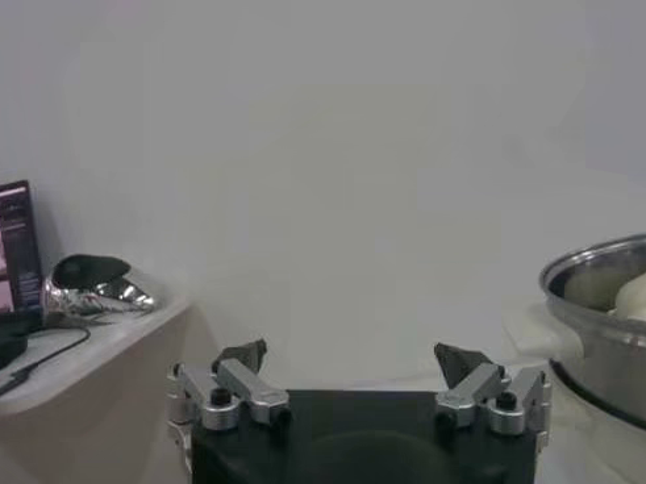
Question: Of point (366, 368) and point (583, 83), which one is farther from the camera?
Answer: Point (366, 368).

Question: Is distance camera to point (394, 240) smaller than 37 cm? Yes or no?
Answer: No.

Question: In this picture, how far from the camera is point (283, 159)?
Answer: 72.4 cm.

Question: What's the depth to point (224, 238)?
Answer: 75.9 cm.

